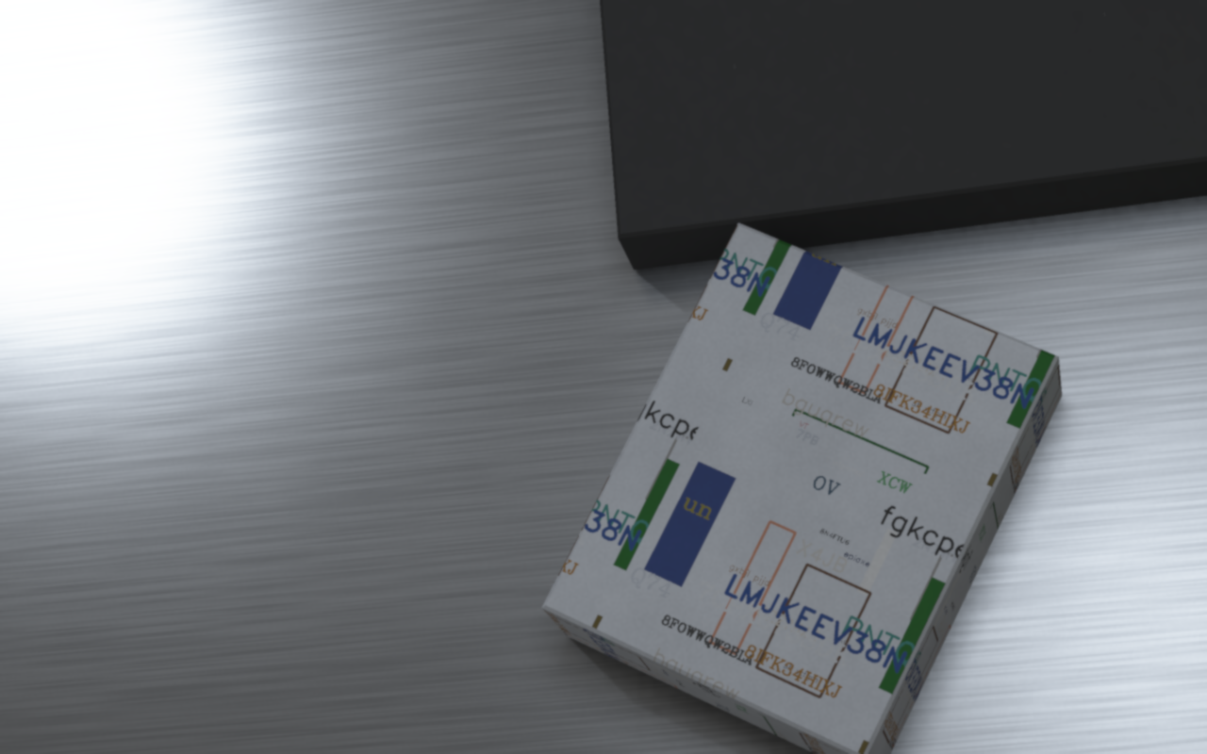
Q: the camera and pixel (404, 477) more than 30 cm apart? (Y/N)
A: Y.
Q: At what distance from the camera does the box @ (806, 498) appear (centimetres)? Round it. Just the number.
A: 60
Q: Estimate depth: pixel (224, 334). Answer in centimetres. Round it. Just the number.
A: 66
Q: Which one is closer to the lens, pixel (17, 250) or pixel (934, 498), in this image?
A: pixel (934, 498)
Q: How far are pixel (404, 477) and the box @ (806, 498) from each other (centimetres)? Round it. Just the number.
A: 10
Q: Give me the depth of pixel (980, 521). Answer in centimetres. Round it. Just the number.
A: 59
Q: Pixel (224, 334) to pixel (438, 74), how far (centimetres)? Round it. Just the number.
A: 8
